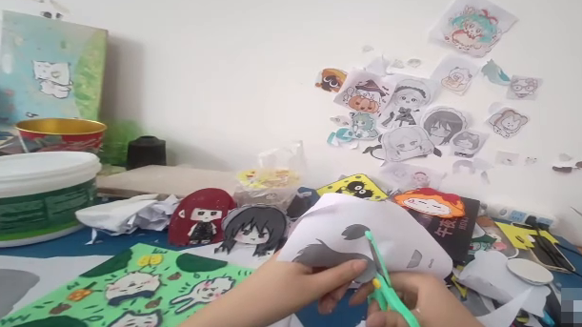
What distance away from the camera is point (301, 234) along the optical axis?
0.279 meters

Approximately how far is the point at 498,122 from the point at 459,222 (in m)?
0.294

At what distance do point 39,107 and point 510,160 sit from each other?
105.1 centimetres

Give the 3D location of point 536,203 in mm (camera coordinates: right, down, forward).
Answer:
(558, 135, 589)

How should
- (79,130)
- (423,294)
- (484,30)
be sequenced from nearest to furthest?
1. (423,294)
2. (484,30)
3. (79,130)

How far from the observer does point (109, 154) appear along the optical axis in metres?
0.854

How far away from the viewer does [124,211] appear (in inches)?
21.04

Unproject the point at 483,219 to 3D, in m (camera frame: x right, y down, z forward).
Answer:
(0.383, 0.157, 0.551)

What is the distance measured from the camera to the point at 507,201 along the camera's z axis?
61.0 cm

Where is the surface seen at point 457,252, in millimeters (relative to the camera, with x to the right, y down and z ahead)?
(256, 187, 445)

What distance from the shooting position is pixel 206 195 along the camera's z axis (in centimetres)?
55.9

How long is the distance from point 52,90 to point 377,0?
1053 mm

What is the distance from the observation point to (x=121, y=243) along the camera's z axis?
1.739 ft

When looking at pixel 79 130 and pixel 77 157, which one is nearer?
pixel 77 157

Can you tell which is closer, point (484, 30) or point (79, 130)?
point (484, 30)

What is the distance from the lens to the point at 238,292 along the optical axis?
265 mm

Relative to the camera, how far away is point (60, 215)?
54.3 cm

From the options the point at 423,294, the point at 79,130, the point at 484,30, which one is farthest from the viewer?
the point at 79,130

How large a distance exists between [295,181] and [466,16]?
514 millimetres

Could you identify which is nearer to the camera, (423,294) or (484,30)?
(423,294)

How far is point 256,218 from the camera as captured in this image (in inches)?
20.22

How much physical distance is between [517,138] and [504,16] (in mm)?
339

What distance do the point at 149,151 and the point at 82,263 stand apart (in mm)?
354
